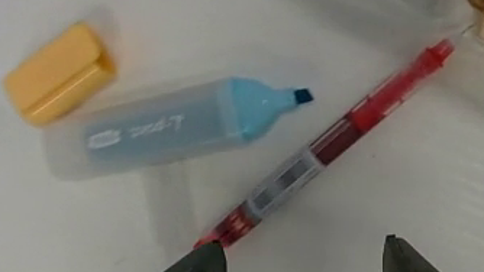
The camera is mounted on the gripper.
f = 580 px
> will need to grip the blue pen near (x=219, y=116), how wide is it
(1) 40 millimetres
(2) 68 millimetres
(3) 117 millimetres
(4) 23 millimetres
4
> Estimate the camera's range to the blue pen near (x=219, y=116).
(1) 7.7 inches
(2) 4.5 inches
1
